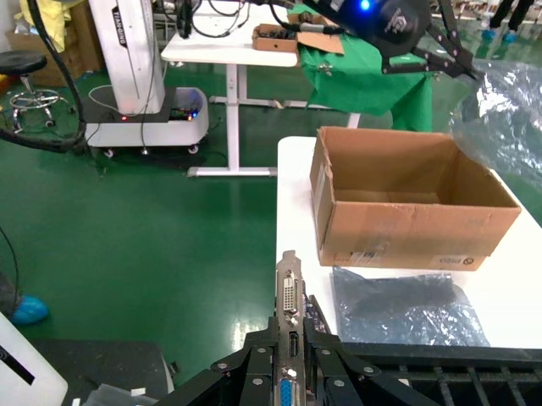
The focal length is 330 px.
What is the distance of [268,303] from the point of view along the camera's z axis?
53.35 inches

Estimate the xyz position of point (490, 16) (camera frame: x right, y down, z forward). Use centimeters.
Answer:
(315.1, -273.5, 474.5)

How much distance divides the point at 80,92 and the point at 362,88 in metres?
2.324

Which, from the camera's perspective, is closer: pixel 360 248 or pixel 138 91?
pixel 360 248

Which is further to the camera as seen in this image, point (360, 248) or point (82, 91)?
point (82, 91)

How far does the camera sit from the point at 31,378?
0.705 meters

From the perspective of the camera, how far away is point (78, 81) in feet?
9.318

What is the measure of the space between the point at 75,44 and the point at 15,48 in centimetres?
44.3

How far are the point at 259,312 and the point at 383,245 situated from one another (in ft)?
2.770

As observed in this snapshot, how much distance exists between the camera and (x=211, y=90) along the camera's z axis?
290.1 cm

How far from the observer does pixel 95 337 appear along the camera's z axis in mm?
1208

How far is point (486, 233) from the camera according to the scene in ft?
1.871

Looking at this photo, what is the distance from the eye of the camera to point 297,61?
4.951 ft

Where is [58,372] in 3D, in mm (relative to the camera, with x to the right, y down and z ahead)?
(-570, 445, 870)

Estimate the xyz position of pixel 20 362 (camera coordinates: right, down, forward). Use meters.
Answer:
(-0.519, 0.324, 0.676)

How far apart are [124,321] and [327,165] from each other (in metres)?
1.065

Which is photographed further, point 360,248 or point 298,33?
point 298,33

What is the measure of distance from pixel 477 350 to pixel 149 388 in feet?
2.633

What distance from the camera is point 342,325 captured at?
1.723 ft

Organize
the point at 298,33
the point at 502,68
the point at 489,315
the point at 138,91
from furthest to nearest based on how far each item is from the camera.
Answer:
the point at 138,91 → the point at 298,33 → the point at 489,315 → the point at 502,68

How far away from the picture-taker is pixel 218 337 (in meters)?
1.235

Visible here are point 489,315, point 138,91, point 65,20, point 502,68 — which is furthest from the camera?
point 65,20

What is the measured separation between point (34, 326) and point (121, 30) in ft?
4.607
